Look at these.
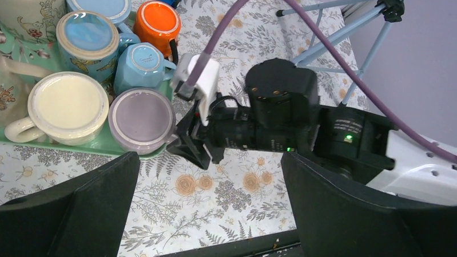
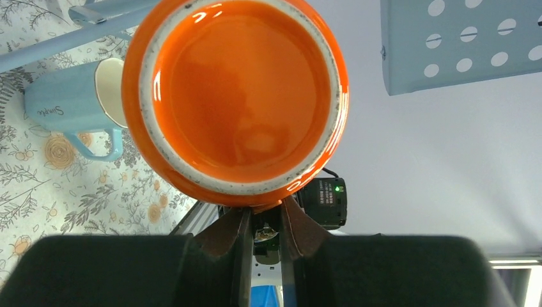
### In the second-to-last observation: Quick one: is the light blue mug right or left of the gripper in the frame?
left

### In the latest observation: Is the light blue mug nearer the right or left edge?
left

